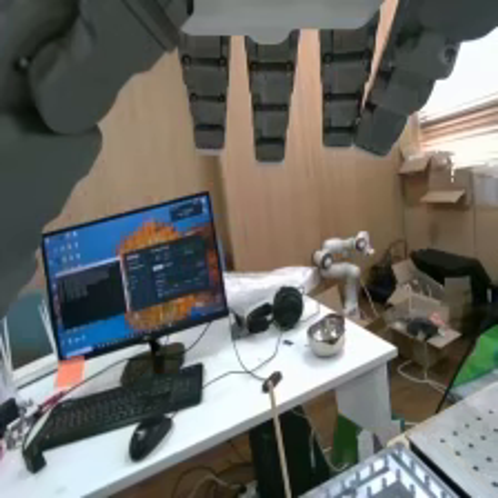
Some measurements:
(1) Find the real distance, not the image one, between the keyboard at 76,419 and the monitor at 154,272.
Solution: Just about 38 centimeters.
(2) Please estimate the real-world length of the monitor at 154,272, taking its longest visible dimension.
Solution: around 55 centimeters
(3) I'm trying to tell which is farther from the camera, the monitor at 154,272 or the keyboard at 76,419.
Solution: The monitor is more distant.
